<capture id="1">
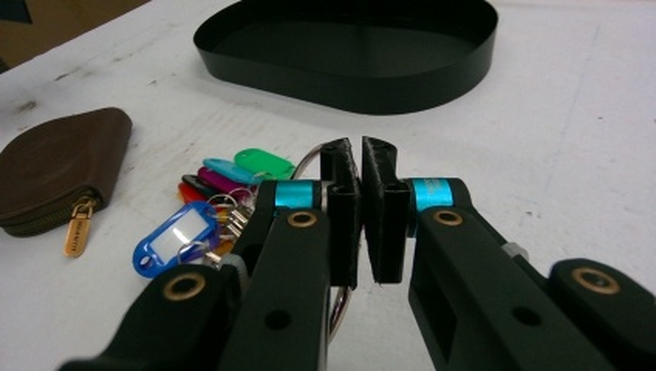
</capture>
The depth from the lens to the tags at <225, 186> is 19.8 centimeters.
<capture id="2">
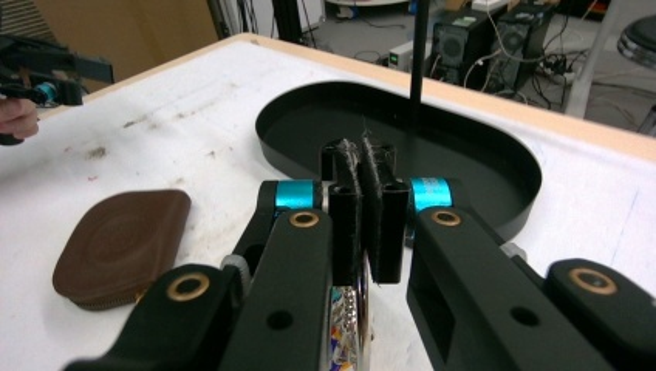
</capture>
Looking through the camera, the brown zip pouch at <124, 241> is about 26.6 centimeters away.
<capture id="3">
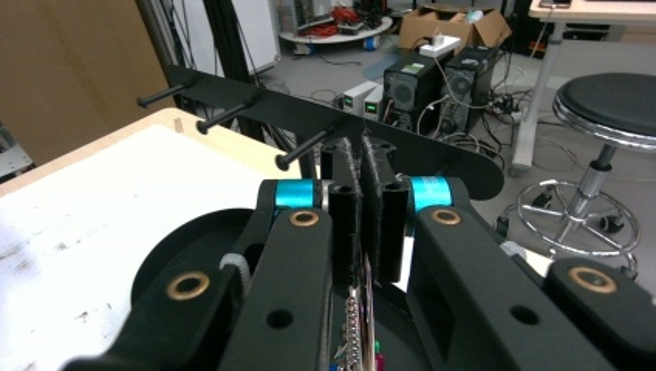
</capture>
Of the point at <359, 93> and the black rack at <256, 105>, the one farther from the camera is the point at <359, 93>.
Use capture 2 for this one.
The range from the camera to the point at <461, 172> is 32.0 centimeters.
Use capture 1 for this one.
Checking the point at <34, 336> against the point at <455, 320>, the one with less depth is the point at <455, 320>.
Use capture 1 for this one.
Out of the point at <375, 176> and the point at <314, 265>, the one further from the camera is the point at <375, 176>.
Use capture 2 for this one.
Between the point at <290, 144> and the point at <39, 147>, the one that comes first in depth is the point at <290, 144>.
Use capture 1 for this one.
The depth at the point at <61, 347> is 16.3 centimeters.
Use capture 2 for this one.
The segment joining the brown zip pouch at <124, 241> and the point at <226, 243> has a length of 7.8 centimeters.
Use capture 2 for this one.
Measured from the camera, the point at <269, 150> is 34.0 centimeters away.
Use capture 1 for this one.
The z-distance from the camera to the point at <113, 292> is 17.9 centimeters.
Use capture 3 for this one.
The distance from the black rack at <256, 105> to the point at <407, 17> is 250.4 centimeters.
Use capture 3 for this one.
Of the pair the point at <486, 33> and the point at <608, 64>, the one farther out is the point at <486, 33>.
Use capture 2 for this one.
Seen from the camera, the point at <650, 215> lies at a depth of 26.4 centimeters.
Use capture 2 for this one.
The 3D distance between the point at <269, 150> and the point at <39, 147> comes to 34.5 centimeters.
